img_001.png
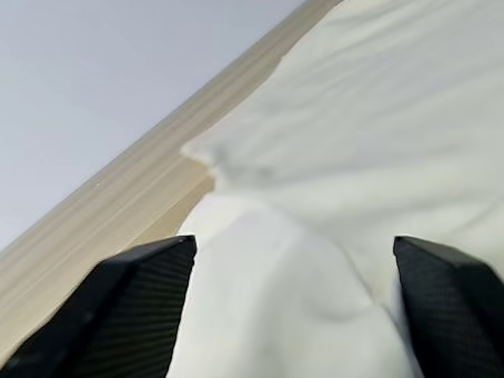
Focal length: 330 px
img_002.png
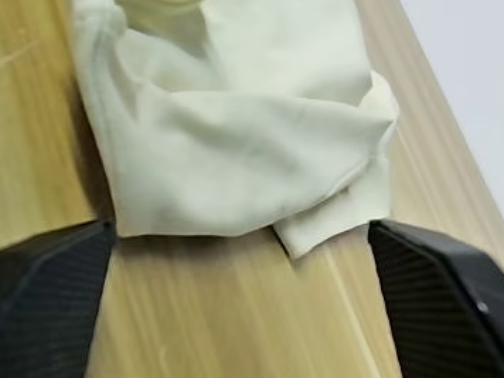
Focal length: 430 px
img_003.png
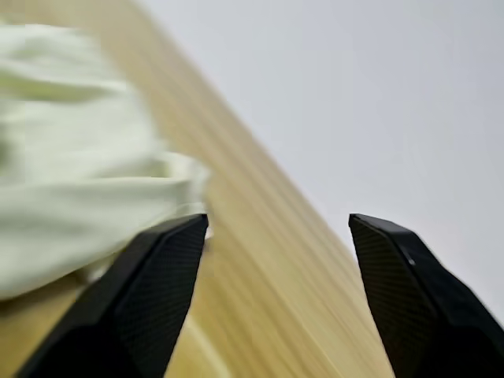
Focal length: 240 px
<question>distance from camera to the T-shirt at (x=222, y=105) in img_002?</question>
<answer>13.1cm.</answer>
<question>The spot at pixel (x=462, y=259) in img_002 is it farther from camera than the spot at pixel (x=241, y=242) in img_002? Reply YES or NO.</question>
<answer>NO.</answer>
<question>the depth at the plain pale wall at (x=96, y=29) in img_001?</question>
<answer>51.2cm.</answer>
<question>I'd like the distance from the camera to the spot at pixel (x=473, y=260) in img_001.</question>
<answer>6.6cm.</answer>
